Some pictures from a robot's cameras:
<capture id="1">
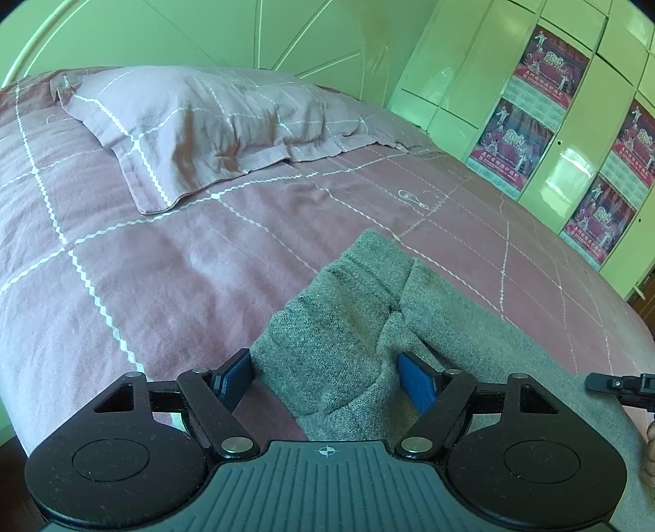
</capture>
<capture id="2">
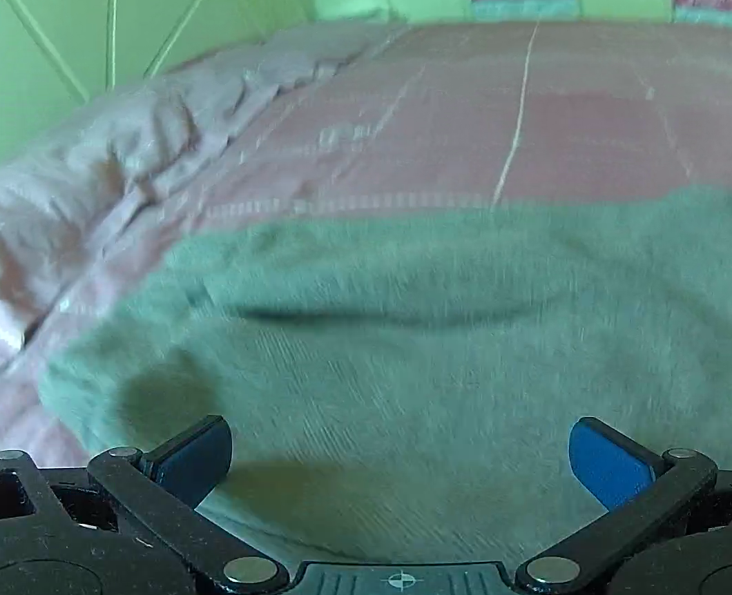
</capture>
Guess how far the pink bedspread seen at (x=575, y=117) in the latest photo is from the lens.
Roughly 44.2 cm.
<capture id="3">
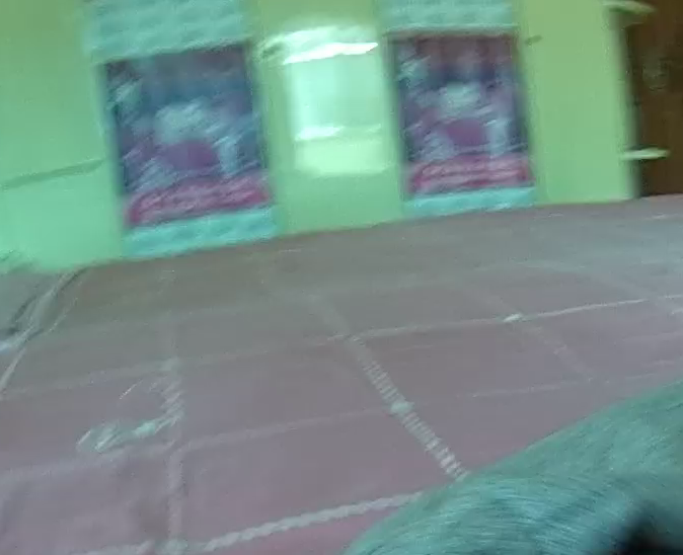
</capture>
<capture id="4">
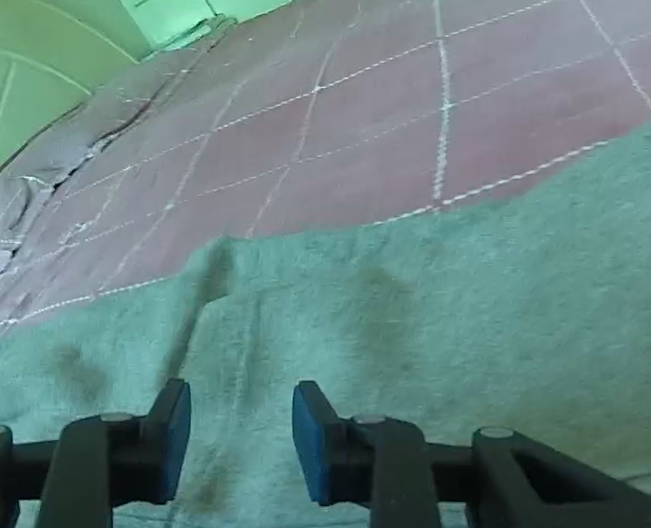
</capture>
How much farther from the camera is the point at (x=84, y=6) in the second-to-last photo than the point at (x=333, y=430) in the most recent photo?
167.8 cm.
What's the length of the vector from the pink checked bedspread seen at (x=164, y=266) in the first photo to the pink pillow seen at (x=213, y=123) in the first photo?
Roughly 19.9 cm.
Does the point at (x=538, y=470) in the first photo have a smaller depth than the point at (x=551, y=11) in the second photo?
Yes.
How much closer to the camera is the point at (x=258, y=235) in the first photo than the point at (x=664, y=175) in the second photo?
8.9 cm.
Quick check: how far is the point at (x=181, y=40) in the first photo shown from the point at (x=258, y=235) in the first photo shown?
Roughly 59.9 cm.
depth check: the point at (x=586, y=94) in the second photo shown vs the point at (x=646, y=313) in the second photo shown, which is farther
The point at (x=586, y=94) in the second photo shown.
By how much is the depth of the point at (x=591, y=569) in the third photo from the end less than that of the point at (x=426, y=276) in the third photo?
84.2 cm.
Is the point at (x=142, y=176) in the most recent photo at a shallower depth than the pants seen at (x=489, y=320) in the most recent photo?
No.
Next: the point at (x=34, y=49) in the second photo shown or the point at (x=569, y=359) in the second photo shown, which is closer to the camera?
The point at (x=569, y=359) in the second photo shown.
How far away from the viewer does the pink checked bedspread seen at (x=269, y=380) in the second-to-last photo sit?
Roughly 56.9 cm.
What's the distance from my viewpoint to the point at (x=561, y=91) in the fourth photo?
Roughly 39.3 cm.
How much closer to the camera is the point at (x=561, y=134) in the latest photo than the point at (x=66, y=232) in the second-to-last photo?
150.5 cm.
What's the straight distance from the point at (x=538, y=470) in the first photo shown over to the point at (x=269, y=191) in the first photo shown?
Roughly 29.5 cm.
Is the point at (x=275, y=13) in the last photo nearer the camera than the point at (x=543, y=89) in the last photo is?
No.
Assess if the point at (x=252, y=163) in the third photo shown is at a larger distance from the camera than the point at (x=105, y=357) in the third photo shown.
Yes.
